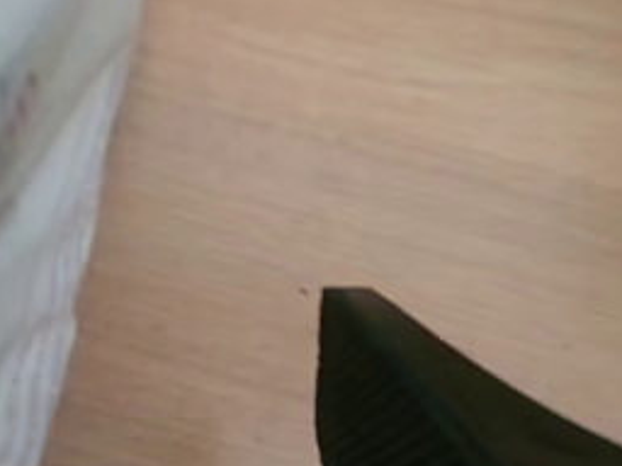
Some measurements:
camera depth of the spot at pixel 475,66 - 21.4cm
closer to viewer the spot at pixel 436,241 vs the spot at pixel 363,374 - the spot at pixel 363,374
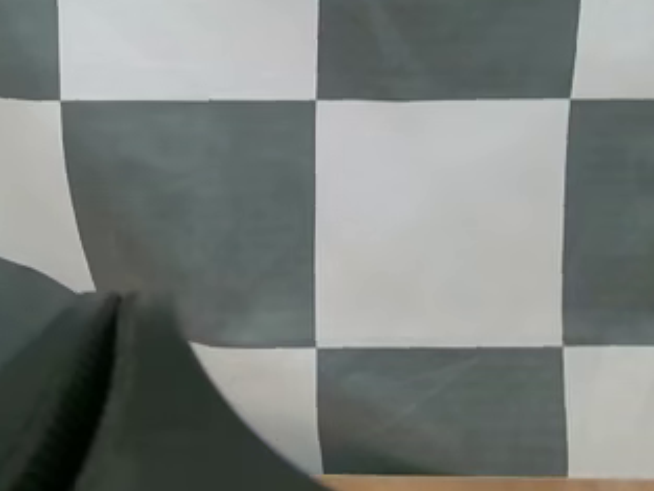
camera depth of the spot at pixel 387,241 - 52.0cm
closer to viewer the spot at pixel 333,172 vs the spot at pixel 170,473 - the spot at pixel 170,473
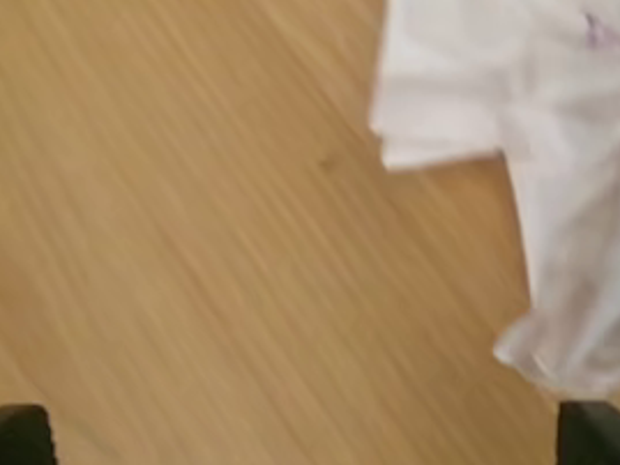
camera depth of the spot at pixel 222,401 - 21.8cm
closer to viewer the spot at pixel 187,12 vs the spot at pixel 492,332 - the spot at pixel 492,332
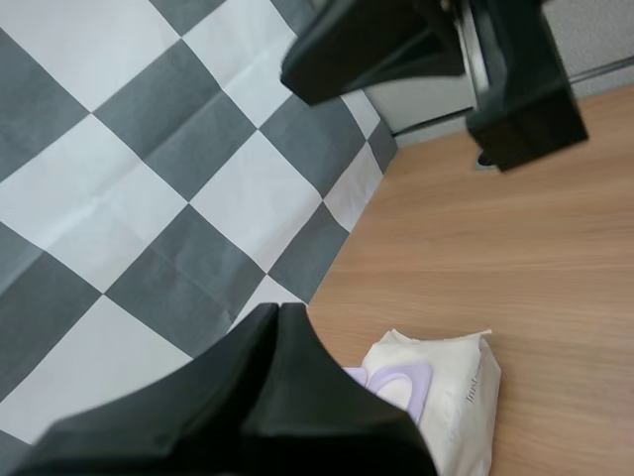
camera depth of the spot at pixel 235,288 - 54.6cm
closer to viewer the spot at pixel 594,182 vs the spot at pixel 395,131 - the spot at pixel 594,182
